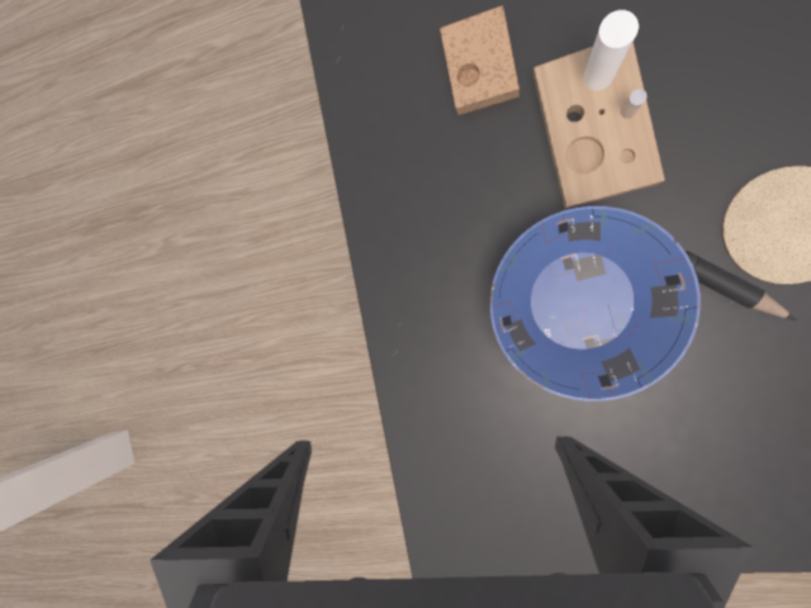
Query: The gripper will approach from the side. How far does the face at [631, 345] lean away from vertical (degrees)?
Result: 36
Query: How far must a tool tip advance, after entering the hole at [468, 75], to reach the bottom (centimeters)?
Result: 1.2
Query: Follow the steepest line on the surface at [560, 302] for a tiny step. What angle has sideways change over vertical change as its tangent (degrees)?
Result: 90
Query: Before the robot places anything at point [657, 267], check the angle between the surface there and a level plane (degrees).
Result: 55
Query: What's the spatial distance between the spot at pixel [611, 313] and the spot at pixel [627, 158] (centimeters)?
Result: 12.7
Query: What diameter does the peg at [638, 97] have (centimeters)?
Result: 1.1
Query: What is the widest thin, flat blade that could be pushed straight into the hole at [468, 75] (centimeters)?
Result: 2.0
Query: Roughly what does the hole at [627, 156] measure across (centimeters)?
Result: 1.2
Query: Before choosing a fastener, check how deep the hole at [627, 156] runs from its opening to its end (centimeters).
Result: 0.6
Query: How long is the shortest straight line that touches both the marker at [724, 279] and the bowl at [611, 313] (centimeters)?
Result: 2.0
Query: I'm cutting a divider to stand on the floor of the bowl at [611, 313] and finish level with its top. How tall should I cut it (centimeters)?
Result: 4.5
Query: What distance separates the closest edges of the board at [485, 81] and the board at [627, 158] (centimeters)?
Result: 1.5
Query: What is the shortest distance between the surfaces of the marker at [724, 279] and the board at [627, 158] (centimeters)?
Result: 5.9
